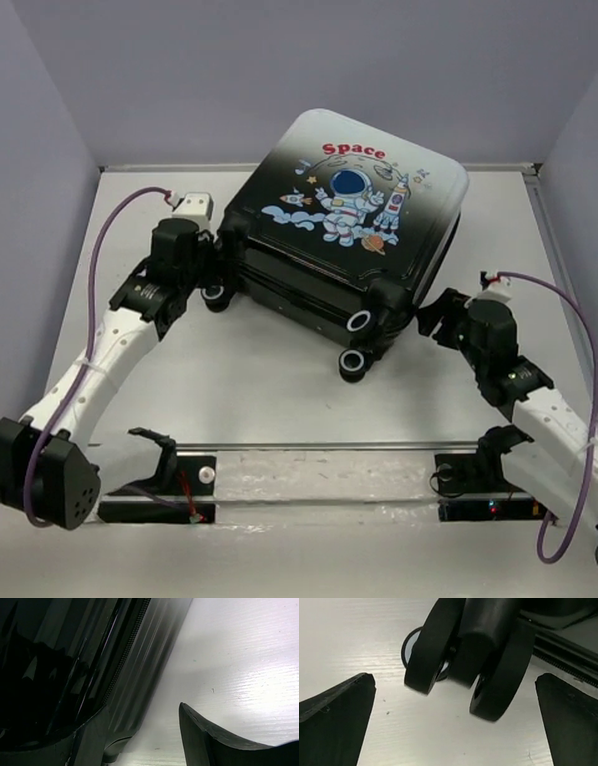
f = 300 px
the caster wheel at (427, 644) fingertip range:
2 cm
